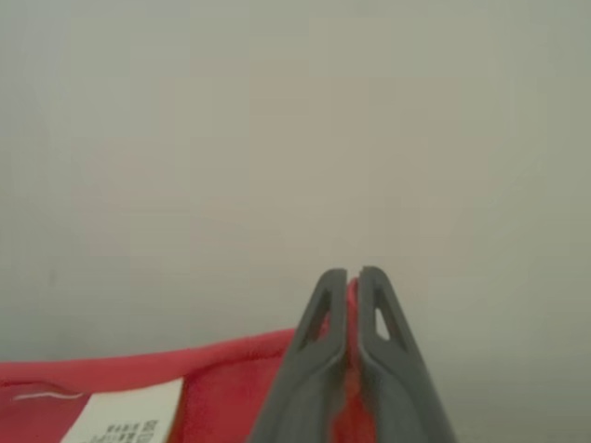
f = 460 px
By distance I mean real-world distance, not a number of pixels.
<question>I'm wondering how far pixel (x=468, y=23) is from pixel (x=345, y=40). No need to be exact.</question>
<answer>68 millimetres</answer>
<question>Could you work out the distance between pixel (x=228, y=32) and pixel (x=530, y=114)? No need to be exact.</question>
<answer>186 millimetres</answer>
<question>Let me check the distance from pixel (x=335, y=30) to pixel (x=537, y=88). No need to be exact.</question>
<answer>125 millimetres</answer>
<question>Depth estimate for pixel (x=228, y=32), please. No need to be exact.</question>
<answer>265 millimetres</answer>
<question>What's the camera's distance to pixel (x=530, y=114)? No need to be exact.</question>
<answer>267 millimetres</answer>
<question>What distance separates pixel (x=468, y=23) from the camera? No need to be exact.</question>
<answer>241 millimetres</answer>
